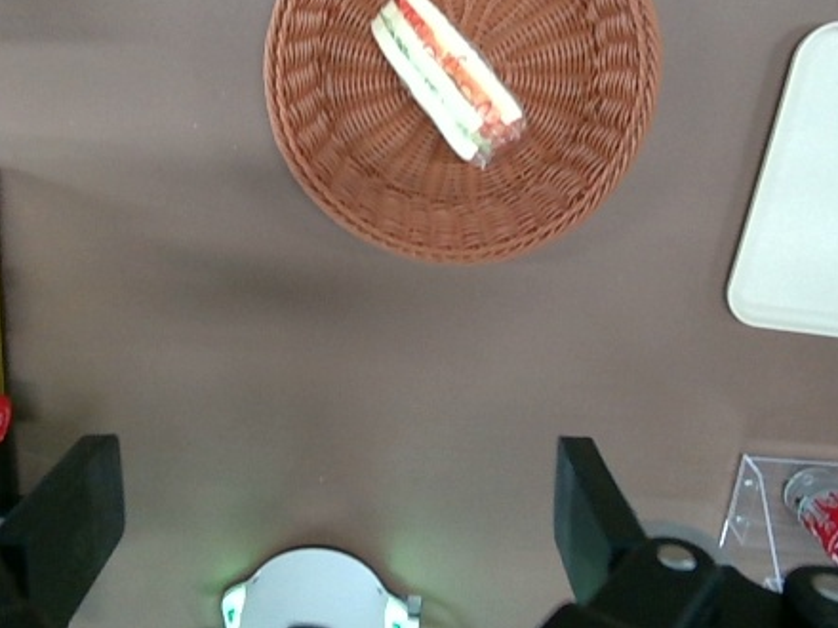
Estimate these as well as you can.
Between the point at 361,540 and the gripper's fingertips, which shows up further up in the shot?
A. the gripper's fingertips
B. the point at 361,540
A.
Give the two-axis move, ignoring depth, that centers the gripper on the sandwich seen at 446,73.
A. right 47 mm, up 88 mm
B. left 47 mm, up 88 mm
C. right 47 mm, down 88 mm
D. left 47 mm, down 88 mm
A.
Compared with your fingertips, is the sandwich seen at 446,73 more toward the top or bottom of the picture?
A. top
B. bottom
A.
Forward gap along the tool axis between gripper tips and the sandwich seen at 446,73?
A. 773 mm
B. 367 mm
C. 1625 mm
B.
